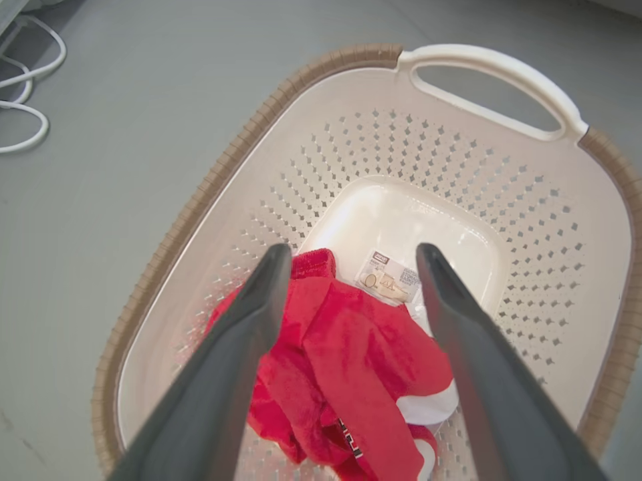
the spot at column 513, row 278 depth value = 260 mm.
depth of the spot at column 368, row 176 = 322 mm.
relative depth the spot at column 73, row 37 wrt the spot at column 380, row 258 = 175 mm.
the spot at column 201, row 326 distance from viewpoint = 253 mm.
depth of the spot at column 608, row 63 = 319 mm.
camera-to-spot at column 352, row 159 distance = 296 mm.
